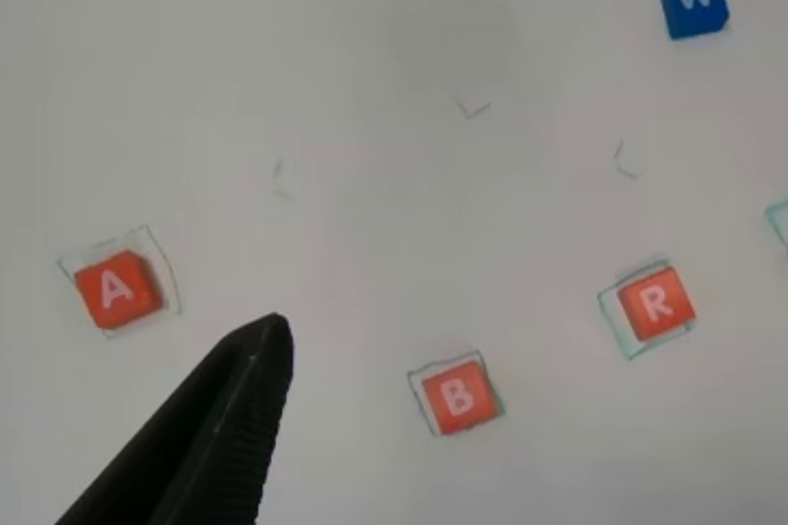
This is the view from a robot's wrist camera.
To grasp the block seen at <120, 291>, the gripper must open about 3.3cm.
